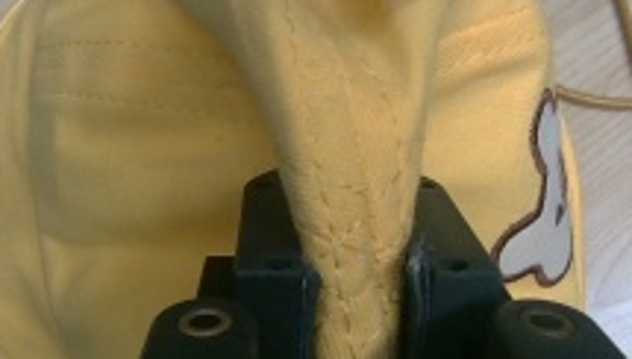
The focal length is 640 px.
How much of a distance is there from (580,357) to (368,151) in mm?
38

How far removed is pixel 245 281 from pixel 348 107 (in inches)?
1.13

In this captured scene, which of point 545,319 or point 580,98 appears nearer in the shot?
point 545,319

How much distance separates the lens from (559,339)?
72 millimetres

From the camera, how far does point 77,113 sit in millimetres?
153

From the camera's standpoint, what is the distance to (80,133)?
0.502 feet

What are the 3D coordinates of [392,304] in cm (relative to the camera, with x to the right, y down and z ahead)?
(1.0, 1.7, 8.7)

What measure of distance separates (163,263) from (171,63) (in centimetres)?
4.8

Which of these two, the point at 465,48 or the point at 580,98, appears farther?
the point at 580,98

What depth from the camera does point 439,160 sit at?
140mm

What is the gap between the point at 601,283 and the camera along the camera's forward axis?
0.292m

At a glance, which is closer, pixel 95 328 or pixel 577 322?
pixel 577 322

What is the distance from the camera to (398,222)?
9.1cm

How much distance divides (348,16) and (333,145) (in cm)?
3.8

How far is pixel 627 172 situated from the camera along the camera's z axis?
0.307 m

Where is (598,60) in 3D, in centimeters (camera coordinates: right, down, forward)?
(13.8, -5.8, 32.2)

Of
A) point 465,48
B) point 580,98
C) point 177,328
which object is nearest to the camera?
point 177,328

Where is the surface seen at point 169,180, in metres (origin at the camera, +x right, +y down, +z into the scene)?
(-0.035, 0.000, 0.148)

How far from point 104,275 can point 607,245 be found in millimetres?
232

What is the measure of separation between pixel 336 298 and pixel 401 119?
0.029m

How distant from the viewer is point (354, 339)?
0.279ft

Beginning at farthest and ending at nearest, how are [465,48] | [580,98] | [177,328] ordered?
[580,98] → [465,48] → [177,328]

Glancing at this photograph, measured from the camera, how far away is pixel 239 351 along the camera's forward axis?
0.225 feet
